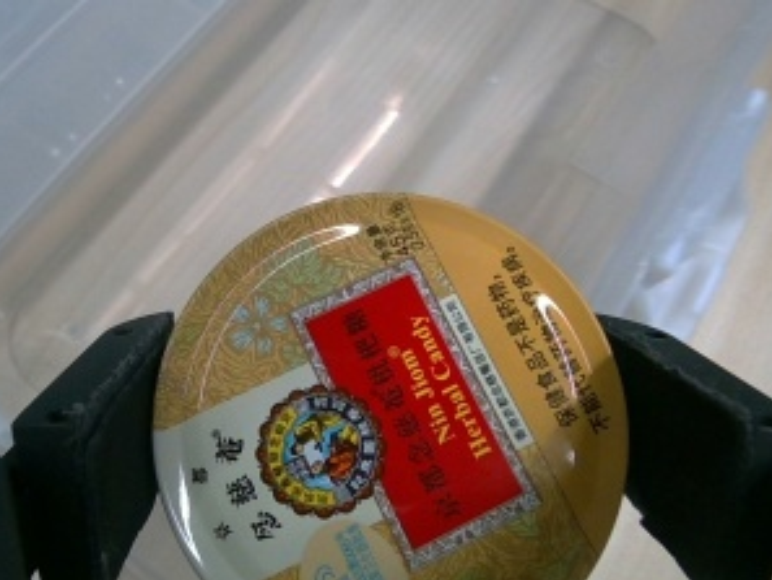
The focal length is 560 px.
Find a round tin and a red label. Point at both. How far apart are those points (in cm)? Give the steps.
Round tin: pixel (393, 425), depth ≈ 7.6 cm
Red label: pixel (378, 336), depth ≈ 7.8 cm
Offset across the image ≈ 1.2 cm
Depth offset = 7.8 − 7.6 = 0.2 cm
Distance = √(offset across the image² + depth offset²) = √(1.2² + 0.2²) = 1.2 cm
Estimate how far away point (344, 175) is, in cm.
25.4
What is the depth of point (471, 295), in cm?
7.9
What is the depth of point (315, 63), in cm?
27.3
